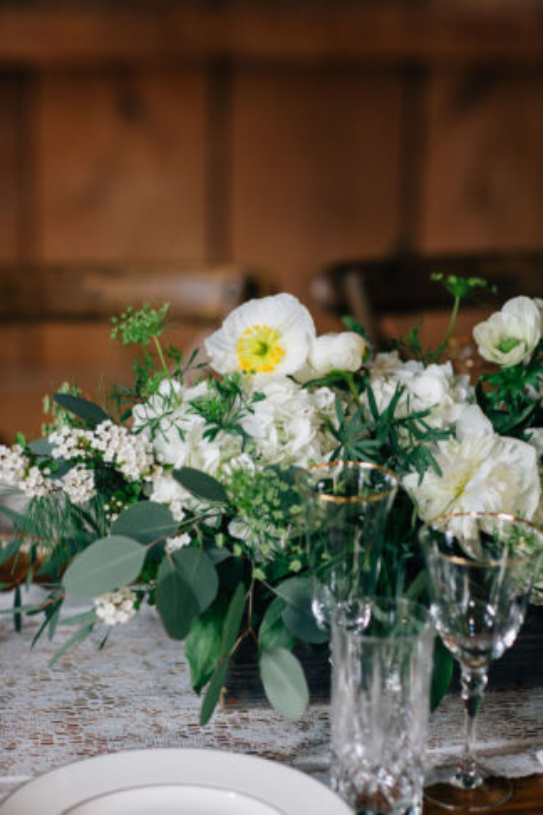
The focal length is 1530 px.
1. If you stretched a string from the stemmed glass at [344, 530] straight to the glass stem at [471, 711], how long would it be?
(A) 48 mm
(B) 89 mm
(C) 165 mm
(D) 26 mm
C
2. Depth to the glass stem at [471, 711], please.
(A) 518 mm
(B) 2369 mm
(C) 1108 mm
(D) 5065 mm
C
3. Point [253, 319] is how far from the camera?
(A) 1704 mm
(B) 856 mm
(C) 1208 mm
C
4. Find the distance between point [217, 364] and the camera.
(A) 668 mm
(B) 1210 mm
B
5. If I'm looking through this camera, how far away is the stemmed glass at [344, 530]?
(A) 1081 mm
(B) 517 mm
A
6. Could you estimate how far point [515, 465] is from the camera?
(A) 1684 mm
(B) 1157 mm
B
